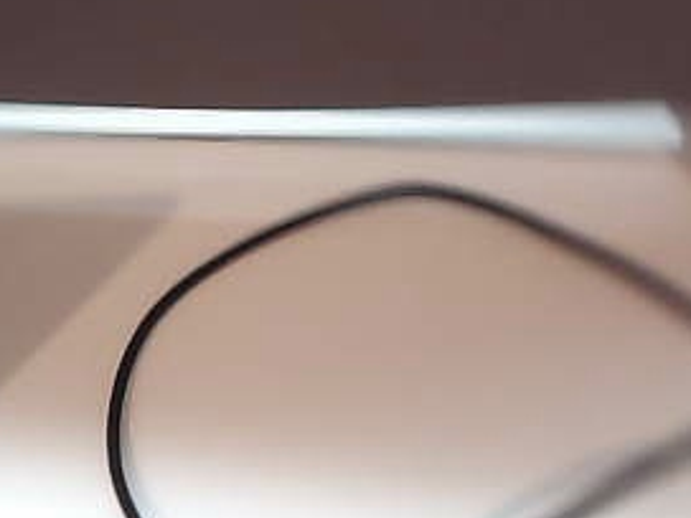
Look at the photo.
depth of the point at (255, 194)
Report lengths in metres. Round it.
0.35
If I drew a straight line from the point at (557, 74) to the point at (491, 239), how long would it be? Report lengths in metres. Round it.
0.05
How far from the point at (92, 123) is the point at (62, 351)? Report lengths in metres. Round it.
0.09
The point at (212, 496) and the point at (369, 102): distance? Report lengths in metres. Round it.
0.12
